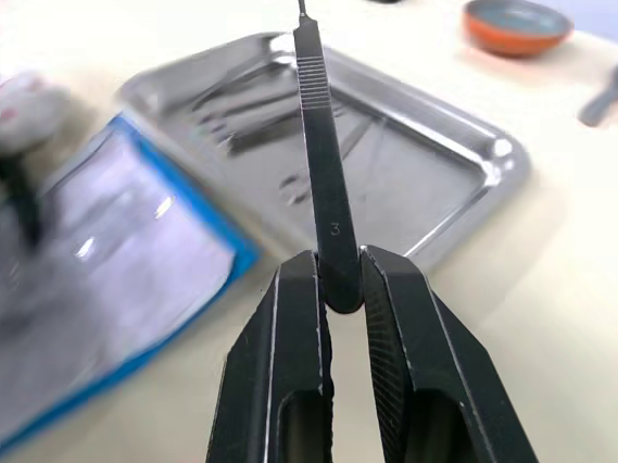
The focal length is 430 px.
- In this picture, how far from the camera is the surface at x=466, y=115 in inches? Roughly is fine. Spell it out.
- fourteen inches
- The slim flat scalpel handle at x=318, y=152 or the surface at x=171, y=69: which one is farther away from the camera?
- the surface at x=171, y=69
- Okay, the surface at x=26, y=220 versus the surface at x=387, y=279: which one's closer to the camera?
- the surface at x=387, y=279
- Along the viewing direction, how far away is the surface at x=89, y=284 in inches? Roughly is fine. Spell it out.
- nine inches
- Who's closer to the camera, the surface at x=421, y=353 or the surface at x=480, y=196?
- the surface at x=421, y=353
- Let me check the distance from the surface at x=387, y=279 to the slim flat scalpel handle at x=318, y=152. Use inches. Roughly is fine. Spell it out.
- two inches
